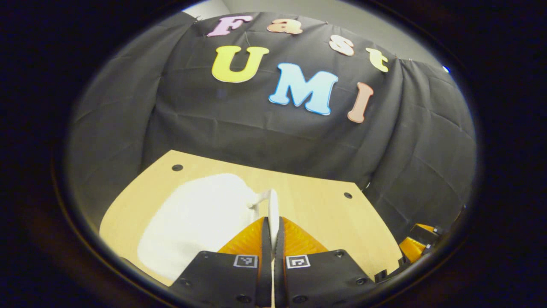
Tell me the distance from the viewpoint to the point at <274, 127>.
=> About 90.2 cm.
Distance of the point at <243, 258> relative to the point at <365, 176>?
=> About 134.1 cm.
What's the range from the camera to the point at <243, 258>?
=> About 6.1 cm.
How far do you reckon the point at <372, 116> is from the point at <274, 127>?
=> About 80.2 cm.
How much distance separates the camera from the point at <372, 116>?
=> About 83.0 cm.
Which is further off, the point at <313, 218> or the point at <365, 176>?
=> The point at <365, 176>.
What's the z-distance of the point at <372, 218> from the camera?
=> About 53.8 cm.
